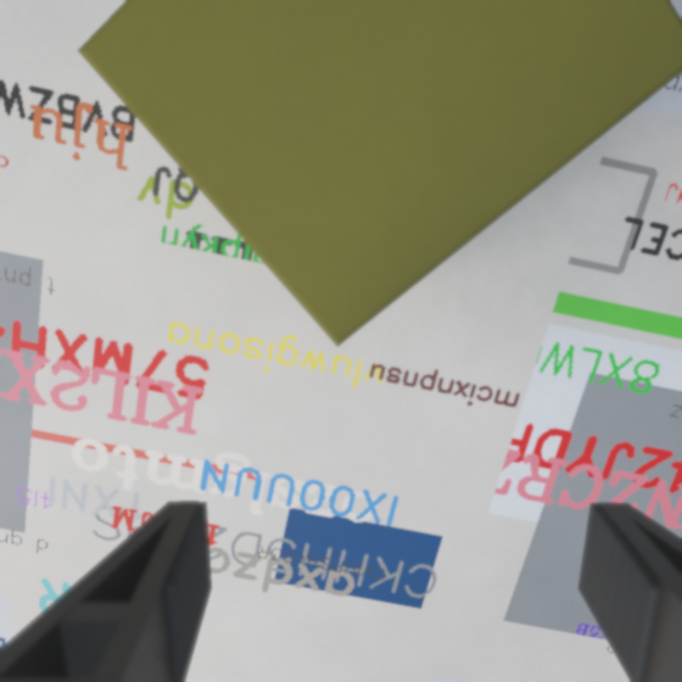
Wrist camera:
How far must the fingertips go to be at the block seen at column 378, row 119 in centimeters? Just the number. 6.6
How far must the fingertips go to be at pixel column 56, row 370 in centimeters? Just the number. 9.6
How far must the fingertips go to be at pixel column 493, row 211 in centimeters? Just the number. 5.6
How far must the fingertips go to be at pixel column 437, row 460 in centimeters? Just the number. 6.0
